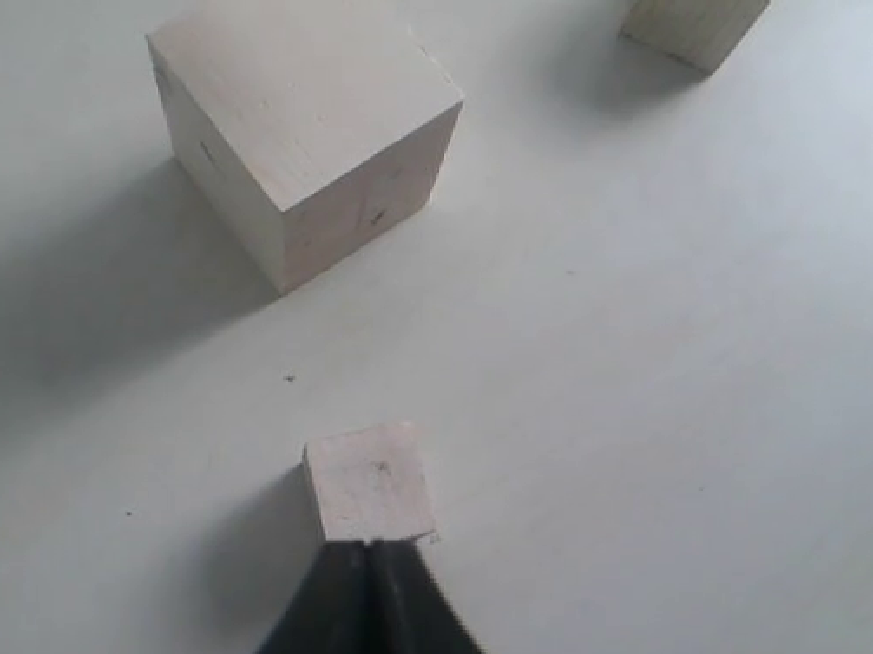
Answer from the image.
The gripper's remaining advance to be level with the small wooden cube @ <367, 484> is 164 mm.
